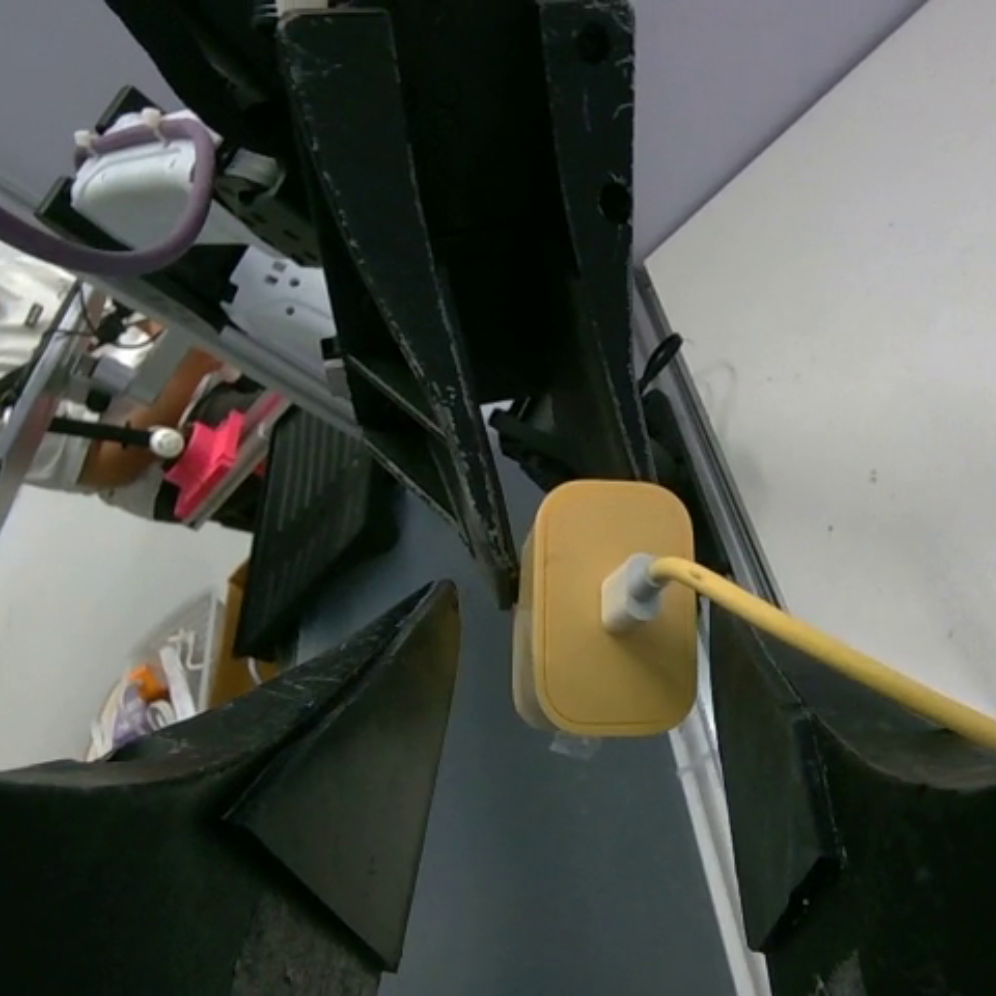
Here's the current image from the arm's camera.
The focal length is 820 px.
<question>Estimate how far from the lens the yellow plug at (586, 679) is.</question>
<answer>5.2 inches.</answer>
